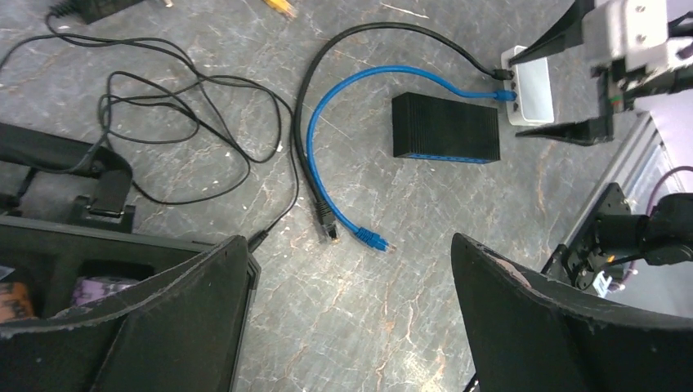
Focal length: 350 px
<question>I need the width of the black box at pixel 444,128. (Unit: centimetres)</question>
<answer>My estimate is 7.0 centimetres.</answer>
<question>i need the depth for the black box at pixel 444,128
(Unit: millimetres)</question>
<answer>392 millimetres from the camera.</answer>
